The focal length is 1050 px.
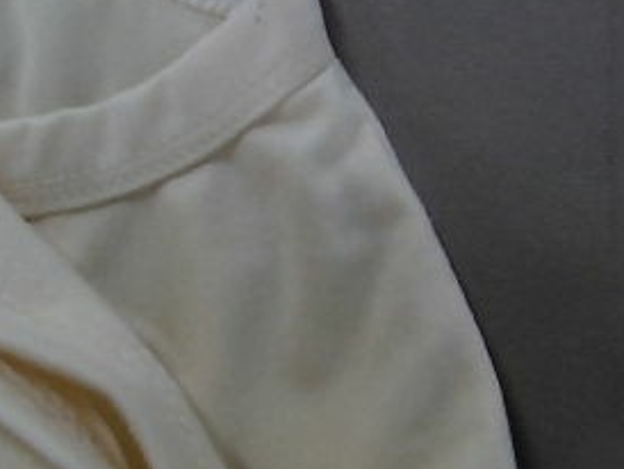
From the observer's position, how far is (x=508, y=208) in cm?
17.2

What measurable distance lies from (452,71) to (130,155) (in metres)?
0.059

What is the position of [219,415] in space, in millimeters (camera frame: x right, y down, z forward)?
(-16, 31, 181)

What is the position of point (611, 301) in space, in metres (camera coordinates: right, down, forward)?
(0.047, 0.011, 0.167)

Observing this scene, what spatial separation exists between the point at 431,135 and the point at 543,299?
33 millimetres

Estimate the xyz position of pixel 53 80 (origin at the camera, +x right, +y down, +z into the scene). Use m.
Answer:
(-0.048, -0.028, 0.194)

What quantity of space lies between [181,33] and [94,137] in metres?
0.025

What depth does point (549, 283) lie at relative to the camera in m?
0.170

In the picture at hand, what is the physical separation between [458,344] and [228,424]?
1.65 inches

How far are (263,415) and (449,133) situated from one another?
0.057 metres

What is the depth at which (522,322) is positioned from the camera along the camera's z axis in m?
0.170

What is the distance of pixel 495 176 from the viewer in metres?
0.173

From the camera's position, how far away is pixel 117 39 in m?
0.191

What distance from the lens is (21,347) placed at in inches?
7.22

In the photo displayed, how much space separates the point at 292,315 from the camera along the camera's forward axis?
0.178 m

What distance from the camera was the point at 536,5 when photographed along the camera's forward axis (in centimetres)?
17.3

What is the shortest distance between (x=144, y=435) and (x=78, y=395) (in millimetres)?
14

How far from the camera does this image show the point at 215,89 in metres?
0.184
